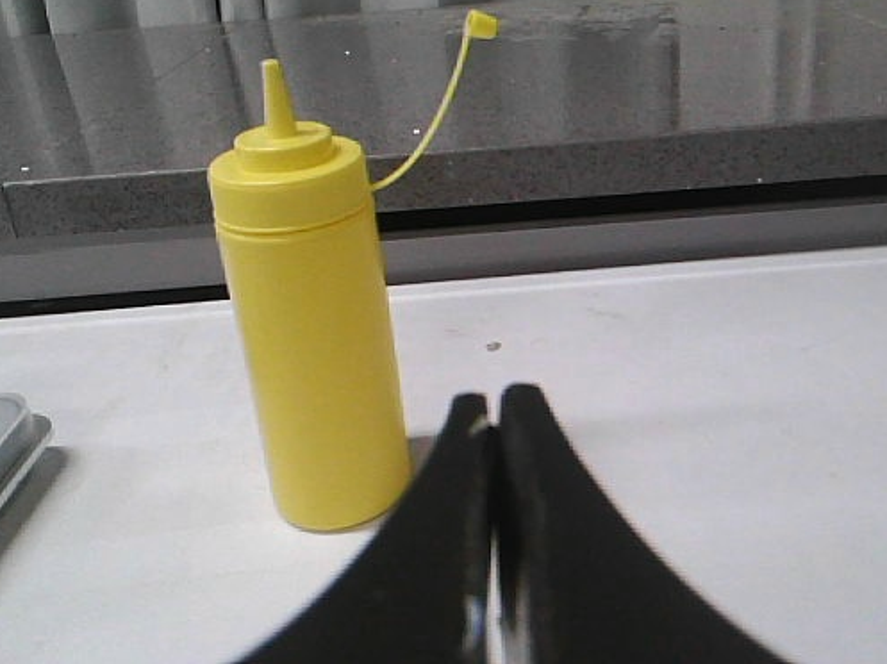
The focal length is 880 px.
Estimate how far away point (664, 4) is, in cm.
102.5
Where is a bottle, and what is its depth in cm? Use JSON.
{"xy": [293, 204], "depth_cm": 32.5}
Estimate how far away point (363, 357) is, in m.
0.361
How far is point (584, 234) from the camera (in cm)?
59.9
